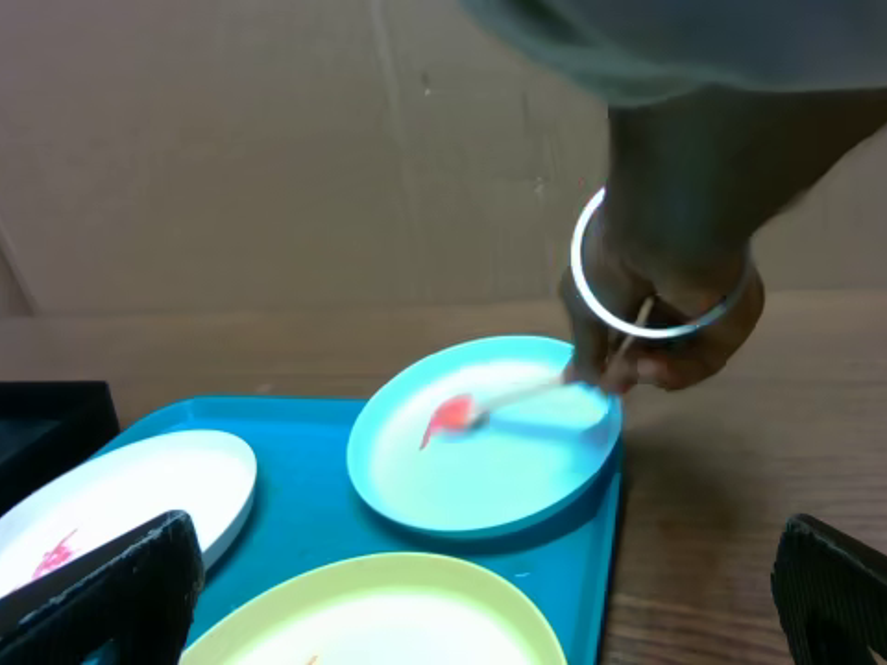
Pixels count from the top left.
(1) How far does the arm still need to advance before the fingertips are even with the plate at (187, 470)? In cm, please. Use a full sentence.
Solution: Ignoring sideways offset, the plate at (187, 470) is ahead of the fingertips along the approach axis by 28 centimeters.
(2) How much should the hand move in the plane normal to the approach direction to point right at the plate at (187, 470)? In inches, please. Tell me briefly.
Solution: Move 9 inches left and 8 inches down.
